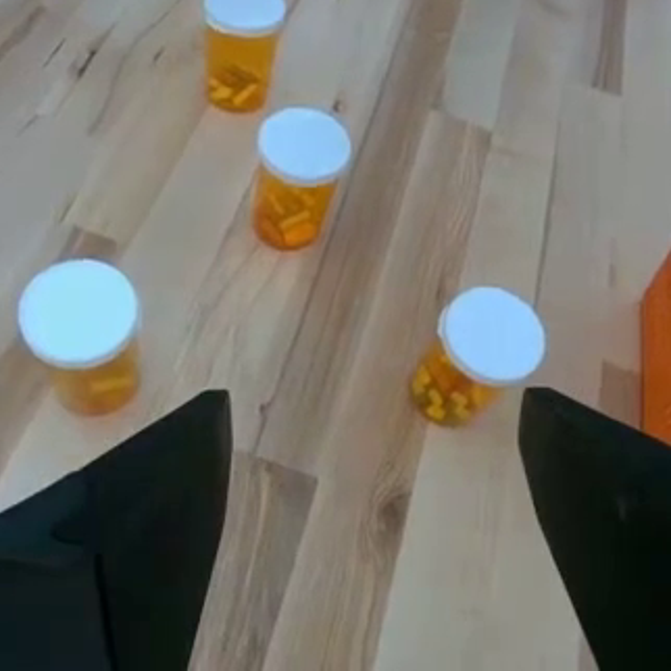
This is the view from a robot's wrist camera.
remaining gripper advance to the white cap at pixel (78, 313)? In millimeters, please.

Roughly 145 millimetres ahead of the tips.

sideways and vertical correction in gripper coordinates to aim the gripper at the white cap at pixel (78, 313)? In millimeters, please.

The sideways and vertical offset from the gripper's axis to the white cap at pixel (78, 313) is 104 millimetres to the left and 37 millimetres down.

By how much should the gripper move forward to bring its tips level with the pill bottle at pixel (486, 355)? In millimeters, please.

The pill bottle at pixel (486, 355) is 162 millimetres ahead.

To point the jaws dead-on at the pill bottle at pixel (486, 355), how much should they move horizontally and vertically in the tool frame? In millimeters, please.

Aligning the claw with the pill bottle at pixel (486, 355) in the end effector's frame takes 58 millimetres to the right and 62 millimetres down.

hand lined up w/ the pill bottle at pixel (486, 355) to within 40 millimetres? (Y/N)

N.

